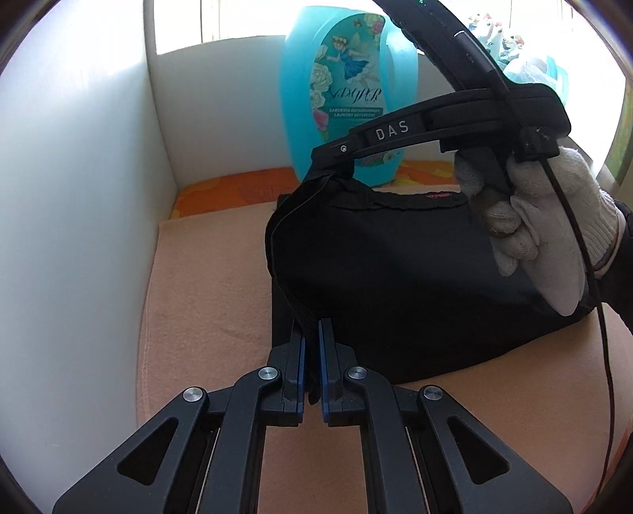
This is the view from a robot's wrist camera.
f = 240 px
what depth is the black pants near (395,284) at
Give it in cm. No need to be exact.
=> 18 centimeters
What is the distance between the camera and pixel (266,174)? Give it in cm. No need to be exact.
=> 33 centimeters
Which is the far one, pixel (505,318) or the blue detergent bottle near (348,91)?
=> the blue detergent bottle near (348,91)
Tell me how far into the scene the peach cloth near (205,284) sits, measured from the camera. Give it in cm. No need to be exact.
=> 20 centimeters
